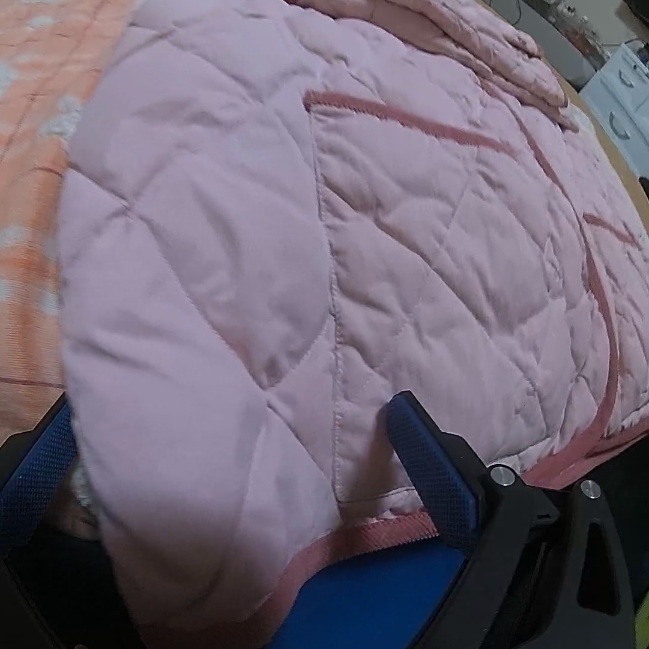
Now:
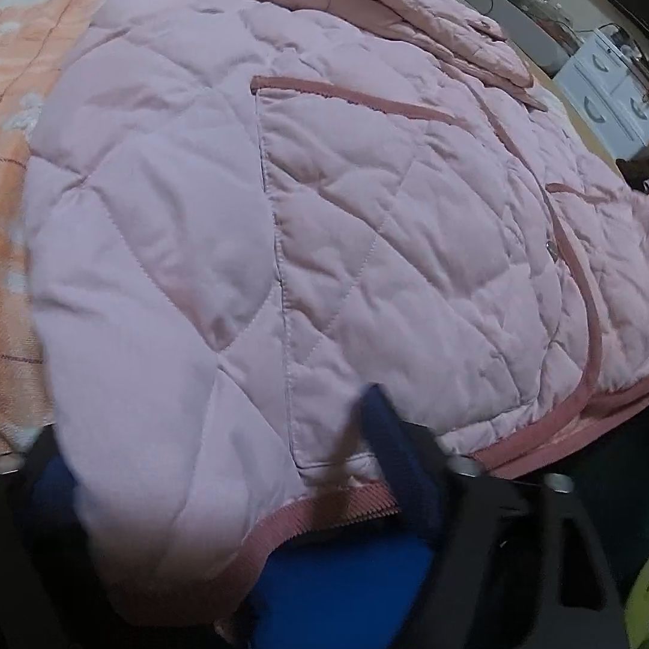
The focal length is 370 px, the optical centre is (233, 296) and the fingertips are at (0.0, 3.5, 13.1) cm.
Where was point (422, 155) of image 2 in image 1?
[473, 184]
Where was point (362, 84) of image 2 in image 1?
[412, 104]
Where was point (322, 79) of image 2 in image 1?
[374, 97]
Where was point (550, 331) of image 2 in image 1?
[578, 366]
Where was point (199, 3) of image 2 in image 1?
[244, 8]
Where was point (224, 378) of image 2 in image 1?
[272, 417]
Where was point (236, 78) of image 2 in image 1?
[288, 92]
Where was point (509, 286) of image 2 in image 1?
[547, 322]
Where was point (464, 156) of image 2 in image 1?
[511, 185]
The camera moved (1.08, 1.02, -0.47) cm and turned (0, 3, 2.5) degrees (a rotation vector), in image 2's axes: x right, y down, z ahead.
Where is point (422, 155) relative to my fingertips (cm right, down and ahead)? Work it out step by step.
Same point in image 1: (473, 184)
Lens distortion: significant, but it mostly cancels in the depth
Without the rotation = (473, 184) rotated by (0, -3, -2.5) degrees = (441, 178)
Shift in y = 178 - 155 = 23 px
Pixels from centre = 178 - 296 = -118 px
Depth = (focal length * move down - pixels from centre * move ahead) / shift = (370 * 1.02 - (-118) * (-0.47)) / 23 = (377.4 - 55.46) / 23 = 321.94 / 23 = 14.0 cm
Right of the camera: about 8.4 cm
Down from the camera: about -6.2 cm
Offset = (right, down, depth) - fingertips = (8.4, -6.2, 14.0) - (0.0, 3.5, 13.1) = (8.4, -9.7, 0.9) cm
Would closing now pinch that exact spot? no
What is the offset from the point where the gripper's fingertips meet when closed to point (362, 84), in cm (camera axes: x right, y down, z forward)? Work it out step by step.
Same point in image 1: (412, 104)
Lens distortion: too large to triangulate
Estimated depth: about 16.3 cm
Right of the camera: about 6.8 cm
Down from the camera: about -11.1 cm
Offset = (right, down, depth) - fingertips = (6.8, -11.1, 16.3) - (0.0, 3.5, 13.1) = (6.8, -14.6, 3.2) cm
Would closing now pinch that exact spot? no
